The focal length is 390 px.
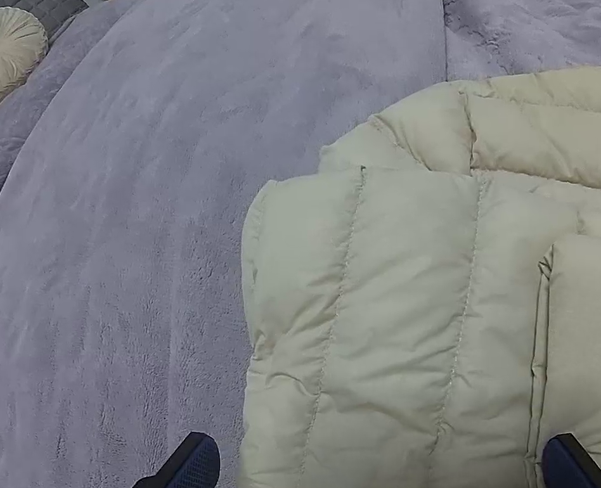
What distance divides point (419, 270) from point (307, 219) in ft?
0.143

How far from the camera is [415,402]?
105 millimetres

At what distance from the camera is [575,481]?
6.4 cm

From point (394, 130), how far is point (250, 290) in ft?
0.296

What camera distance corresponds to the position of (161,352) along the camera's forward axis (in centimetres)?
18.3

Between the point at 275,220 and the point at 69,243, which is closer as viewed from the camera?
the point at 275,220

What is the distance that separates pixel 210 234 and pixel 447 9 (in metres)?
0.280

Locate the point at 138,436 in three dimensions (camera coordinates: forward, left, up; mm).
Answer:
(163, 83, -86)

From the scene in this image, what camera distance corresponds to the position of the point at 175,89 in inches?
12.53

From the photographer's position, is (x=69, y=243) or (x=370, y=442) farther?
(x=69, y=243)

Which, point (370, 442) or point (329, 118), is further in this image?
point (329, 118)

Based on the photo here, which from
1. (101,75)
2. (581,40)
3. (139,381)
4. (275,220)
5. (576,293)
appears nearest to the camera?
(576,293)

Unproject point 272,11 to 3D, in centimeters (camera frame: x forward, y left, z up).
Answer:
(34.9, 3.9, 23.5)

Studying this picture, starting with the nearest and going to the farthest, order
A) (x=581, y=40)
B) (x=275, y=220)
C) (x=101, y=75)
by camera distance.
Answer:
(x=275, y=220), (x=581, y=40), (x=101, y=75)

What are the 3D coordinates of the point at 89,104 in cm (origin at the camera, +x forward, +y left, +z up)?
(42.1, 26.7, 18.2)

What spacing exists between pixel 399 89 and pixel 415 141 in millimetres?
80

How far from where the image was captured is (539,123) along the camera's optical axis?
0.145m

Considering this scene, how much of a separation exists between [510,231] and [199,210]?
16.5cm

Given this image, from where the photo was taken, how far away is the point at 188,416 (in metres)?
0.160

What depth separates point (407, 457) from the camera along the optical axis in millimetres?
98

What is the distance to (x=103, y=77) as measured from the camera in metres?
0.461

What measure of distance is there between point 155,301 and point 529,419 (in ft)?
0.596

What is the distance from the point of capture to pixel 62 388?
0.197 metres
